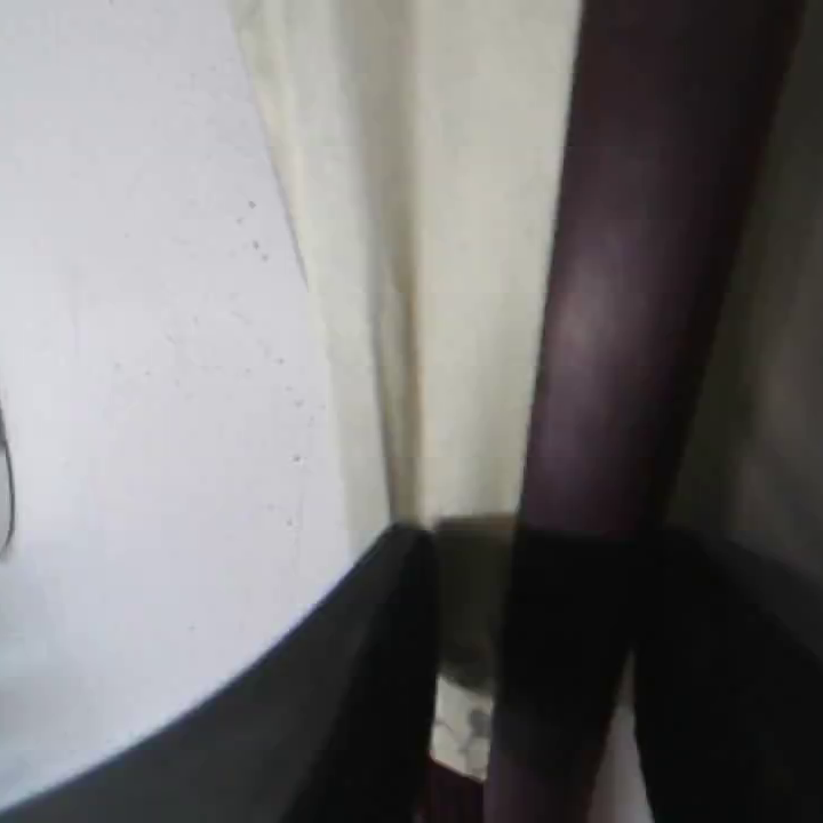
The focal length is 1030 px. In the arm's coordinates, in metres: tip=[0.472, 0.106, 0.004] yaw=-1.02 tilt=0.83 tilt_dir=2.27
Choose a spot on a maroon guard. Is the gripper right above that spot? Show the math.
Maroon guard: at (642, 286)
Spot straight below the gripper: (613, 562)
Offset right in the picture: about 0.018 m
Offset up in the picture: about 0.048 m
Picture right, in the arm's axes = (cos(yaw), sin(yaw)) = (cos(-1.02), sin(-1.02)) = (0.523, -0.852)
Picture up, in the arm's axes = (-sin(yaw), cos(yaw)) = (0.852, 0.523)
Move = offset right * picture right + offset up * picture up = 0.018 * (0.523, -0.852) + 0.048 * (0.852, 0.523) = (0.050, 0.010) m
New position = tip + move = (0.472, 0.106) + (0.050, 0.010) = (0.522, 0.116) m
Length of the move = sqrt(0.050^2 + 0.010^2) = 0.051 m
Lined up (within 0.02 m)? 0.051 >= 0.02, so no
